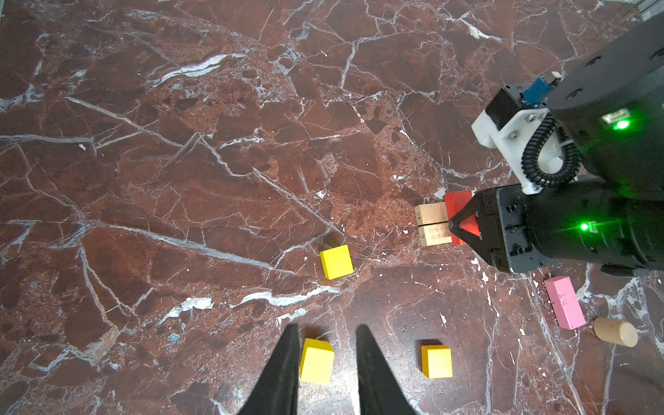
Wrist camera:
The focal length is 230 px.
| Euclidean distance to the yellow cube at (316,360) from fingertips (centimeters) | 17.8 |
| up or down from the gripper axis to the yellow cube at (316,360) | down |
